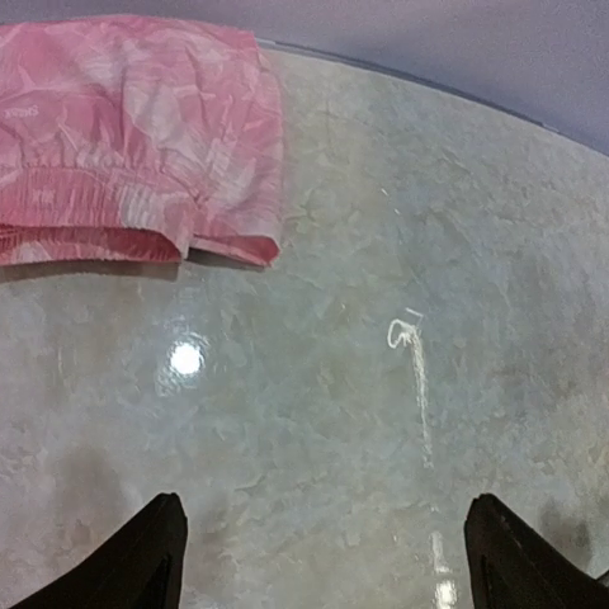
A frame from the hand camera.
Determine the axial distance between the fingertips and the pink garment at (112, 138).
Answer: Roughly 8.4 inches.
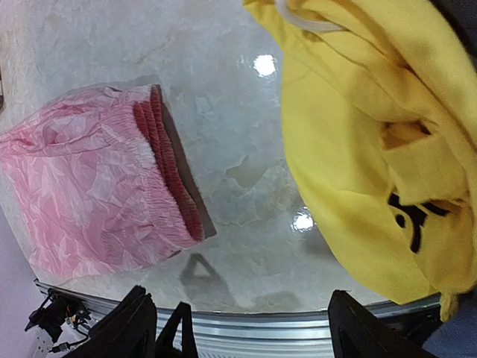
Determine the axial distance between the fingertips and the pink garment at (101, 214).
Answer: Roughly 7.6 inches.
